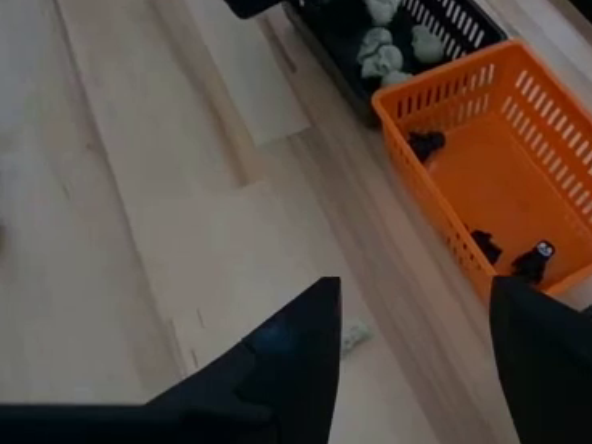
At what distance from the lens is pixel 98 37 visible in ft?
1.397

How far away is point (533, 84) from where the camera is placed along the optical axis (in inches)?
12.73

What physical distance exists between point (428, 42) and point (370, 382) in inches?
9.68

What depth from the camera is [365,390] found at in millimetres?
288

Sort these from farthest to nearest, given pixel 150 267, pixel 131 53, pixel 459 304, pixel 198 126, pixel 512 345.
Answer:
pixel 131 53 → pixel 198 126 → pixel 150 267 → pixel 459 304 → pixel 512 345

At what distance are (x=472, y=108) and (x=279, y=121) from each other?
13.7cm

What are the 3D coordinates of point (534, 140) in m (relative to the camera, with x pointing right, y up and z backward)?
(0.162, 0.055, -0.337)

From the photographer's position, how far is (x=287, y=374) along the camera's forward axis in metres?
0.067

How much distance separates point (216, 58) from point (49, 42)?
0.431 ft

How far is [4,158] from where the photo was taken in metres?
0.377

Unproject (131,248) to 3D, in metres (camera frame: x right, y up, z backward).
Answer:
(-0.101, -0.016, -0.339)

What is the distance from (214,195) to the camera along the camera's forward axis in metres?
0.352

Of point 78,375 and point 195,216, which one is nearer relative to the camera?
point 78,375

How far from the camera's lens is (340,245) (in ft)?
1.079

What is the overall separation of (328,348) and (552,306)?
0.038 metres

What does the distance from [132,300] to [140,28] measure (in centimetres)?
22.7

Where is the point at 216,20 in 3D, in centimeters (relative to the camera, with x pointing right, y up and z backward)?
(-6.3, 16.3, -42.8)

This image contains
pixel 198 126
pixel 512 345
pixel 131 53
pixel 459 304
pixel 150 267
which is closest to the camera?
pixel 512 345

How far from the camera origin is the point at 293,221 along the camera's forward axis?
13.35 inches

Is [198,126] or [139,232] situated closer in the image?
[139,232]

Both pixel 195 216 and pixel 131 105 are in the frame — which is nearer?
pixel 195 216

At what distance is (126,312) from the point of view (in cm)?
32.0

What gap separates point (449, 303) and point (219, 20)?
288 mm
